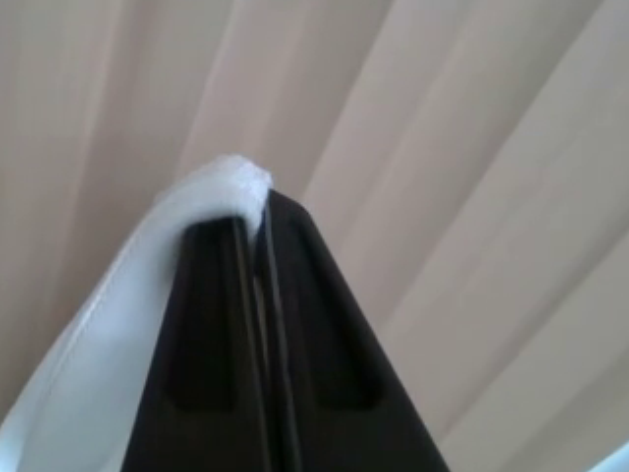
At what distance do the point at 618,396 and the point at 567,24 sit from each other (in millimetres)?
540

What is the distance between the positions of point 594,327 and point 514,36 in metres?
0.408

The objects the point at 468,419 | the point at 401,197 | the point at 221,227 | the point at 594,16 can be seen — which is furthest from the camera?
the point at 468,419

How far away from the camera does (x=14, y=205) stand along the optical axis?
0.803 meters

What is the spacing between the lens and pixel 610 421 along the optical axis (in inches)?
38.76

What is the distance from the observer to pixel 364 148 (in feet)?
2.479

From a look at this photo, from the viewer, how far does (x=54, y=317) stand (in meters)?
0.973

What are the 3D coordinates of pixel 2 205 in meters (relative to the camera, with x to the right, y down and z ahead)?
(-0.412, -0.041, 0.795)

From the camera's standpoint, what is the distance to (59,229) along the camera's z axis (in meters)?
0.867

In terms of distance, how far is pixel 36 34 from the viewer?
2.173ft

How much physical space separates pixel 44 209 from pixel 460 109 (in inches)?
21.46

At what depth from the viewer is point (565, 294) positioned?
855mm

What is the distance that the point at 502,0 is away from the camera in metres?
0.658

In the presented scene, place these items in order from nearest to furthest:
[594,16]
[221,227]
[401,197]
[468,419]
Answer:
[221,227]
[594,16]
[401,197]
[468,419]

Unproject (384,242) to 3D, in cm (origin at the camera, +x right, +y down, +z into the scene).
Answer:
(8.5, 0.9, 82.8)

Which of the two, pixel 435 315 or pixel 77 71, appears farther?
pixel 435 315

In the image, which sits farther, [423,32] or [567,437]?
[567,437]

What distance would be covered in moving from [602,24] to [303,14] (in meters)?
0.286

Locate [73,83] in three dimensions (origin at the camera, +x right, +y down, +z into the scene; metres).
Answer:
(-0.287, -0.184, 0.732)

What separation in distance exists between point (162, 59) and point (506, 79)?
0.370 meters

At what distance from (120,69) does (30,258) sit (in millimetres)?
333

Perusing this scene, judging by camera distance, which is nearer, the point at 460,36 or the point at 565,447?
the point at 460,36

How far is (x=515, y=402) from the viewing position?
97.7 cm
